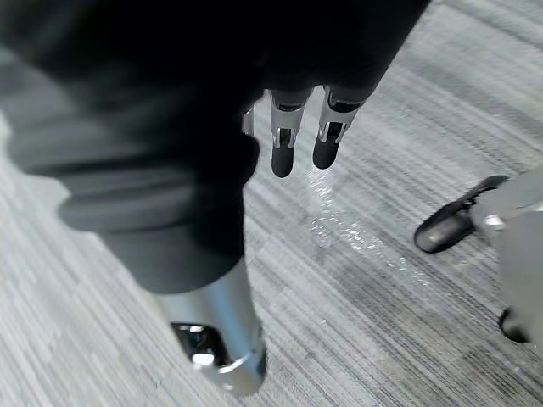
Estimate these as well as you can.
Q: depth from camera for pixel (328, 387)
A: 56.5 centimetres
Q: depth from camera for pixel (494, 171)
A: 49.1 centimetres
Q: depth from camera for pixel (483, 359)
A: 48.0 centimetres
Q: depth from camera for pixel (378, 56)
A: 7.4 centimetres
